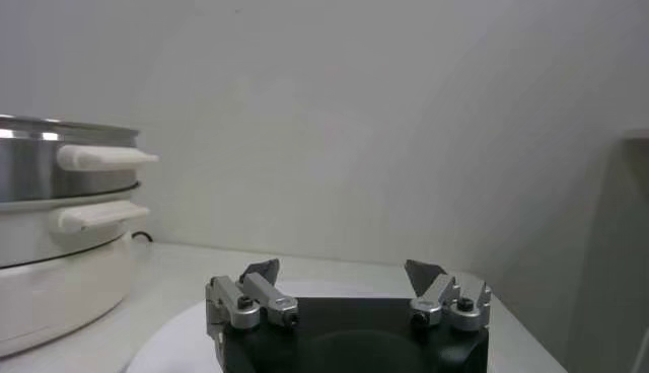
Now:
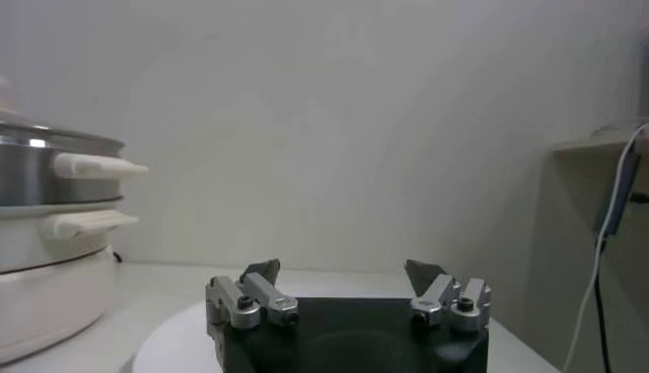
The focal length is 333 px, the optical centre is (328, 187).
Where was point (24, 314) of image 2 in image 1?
[35, 306]
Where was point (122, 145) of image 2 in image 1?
[135, 132]
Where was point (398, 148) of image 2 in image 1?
[434, 133]
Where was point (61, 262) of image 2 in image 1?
[71, 254]
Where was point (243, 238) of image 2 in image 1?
[267, 224]
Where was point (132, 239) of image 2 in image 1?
[160, 220]
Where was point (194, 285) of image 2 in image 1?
[214, 272]
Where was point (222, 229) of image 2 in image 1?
[246, 214]
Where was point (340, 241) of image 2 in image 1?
[366, 232]
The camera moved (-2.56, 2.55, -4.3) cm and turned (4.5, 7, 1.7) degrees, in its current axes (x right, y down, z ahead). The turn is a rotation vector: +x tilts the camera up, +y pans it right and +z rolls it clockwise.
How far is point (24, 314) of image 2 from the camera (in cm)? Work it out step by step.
In image 1: (35, 306)
Lens distortion: small
With the camera's turn undone = (35, 306) rotated by (-4.5, -7, -1.7) degrees = (-55, 366)
Parallax in x = -55 − 24 = -79 px
Pixels from centre = -55 − 328 = -383 px
Depth = (focal length × move right − pixels from centre × move ahead) / parallax = (333 × (-2.56) − (-383) × (-4.3)) / (-79) = (-852.48 − 1646.9) / (-79) = -2499.38 / (-79) = 31.6 cm
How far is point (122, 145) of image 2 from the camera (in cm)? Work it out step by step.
In image 1: (135, 132)
Lens distortion: small
With the camera's turn undone = (135, 132) rotated by (-4.5, -7, -1.7) degrees = (77, 162)
Parallax in x = 77 − 122 = -45 px
Pixels from centre = 77 − 328 = -251 px
Depth = (focal length × move right − pixels from centre × move ahead) / parallax = (333 × (-2.56) − (-251) × (-4.3)) / (-45) = (-852.48 − 1079.3) / (-45) = -1931.78 / (-45) = 42.9 cm
